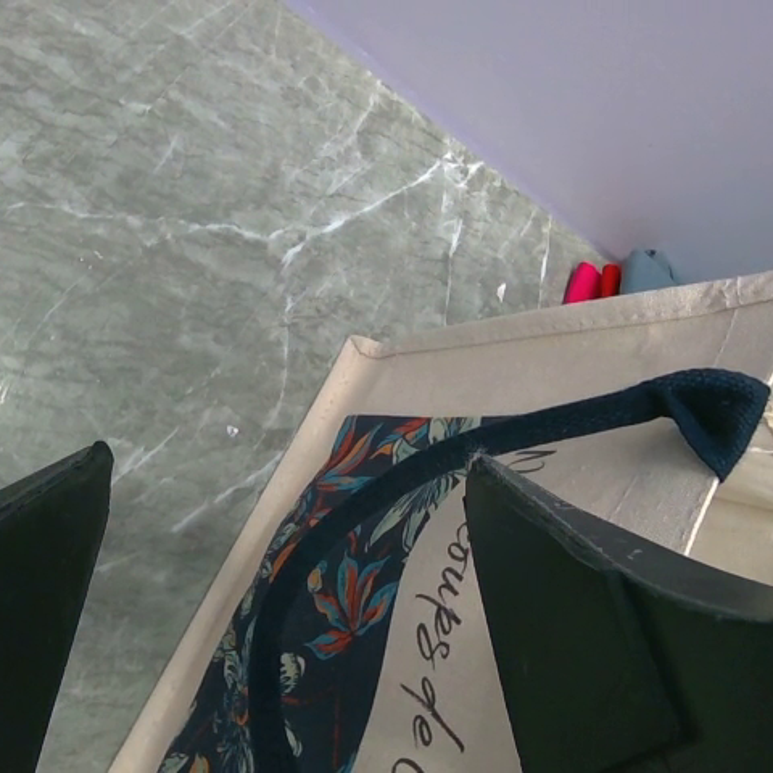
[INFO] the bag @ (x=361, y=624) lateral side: Right
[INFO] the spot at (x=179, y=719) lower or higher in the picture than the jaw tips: Lower
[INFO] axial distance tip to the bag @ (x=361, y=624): 6 millimeters
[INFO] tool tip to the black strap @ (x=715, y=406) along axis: 28 millimeters
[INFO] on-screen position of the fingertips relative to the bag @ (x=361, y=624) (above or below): Above
